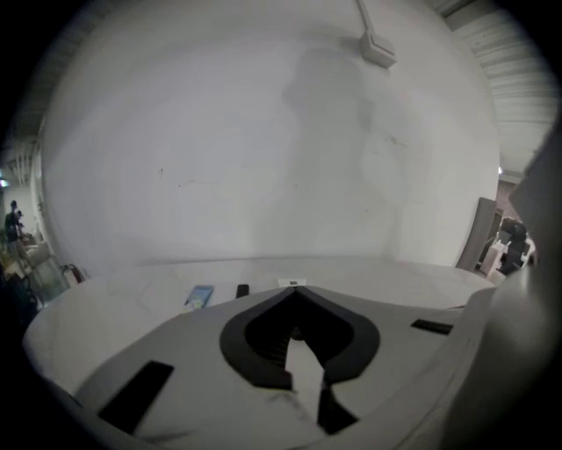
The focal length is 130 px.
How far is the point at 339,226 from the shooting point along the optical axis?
0.978 feet

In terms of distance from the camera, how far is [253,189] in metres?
0.258

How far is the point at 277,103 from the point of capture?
0.207 m

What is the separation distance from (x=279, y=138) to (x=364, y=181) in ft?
0.685

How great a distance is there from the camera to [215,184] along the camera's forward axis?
9.69 inches

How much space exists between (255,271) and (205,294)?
0.347 ft

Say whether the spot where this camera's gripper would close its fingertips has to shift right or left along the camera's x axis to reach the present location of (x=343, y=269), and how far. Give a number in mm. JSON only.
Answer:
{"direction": "right", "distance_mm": 120}

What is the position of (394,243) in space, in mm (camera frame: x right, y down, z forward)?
(322, 64, 329)

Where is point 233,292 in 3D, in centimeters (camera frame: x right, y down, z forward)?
(-9.3, 12.1, 20.4)

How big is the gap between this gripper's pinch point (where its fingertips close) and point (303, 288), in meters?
0.011

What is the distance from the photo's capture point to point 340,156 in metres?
0.251

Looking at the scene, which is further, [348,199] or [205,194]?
[348,199]

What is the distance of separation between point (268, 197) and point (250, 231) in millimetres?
84

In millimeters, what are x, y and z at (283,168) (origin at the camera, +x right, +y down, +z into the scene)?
(-7, -108, 251)

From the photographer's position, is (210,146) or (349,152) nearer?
(210,146)

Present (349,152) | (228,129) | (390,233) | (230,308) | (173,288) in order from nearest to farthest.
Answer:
(230,308) < (173,288) < (228,129) < (349,152) < (390,233)

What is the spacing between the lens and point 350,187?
0.274 m

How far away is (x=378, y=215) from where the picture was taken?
0.983ft

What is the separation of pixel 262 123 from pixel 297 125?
0.225 feet

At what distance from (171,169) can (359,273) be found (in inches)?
18.61

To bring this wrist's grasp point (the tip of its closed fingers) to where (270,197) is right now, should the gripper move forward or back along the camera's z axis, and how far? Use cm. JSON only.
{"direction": "forward", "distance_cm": 15.6}

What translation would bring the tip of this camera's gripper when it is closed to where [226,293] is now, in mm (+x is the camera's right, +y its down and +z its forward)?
(-112, 69, 89)

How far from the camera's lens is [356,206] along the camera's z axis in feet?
0.943

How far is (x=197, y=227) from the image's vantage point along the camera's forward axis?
0.869 ft

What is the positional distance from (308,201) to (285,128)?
0.155 m

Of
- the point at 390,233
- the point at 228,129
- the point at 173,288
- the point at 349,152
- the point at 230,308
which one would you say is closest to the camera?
the point at 230,308

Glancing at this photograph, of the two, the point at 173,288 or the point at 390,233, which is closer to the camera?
the point at 173,288
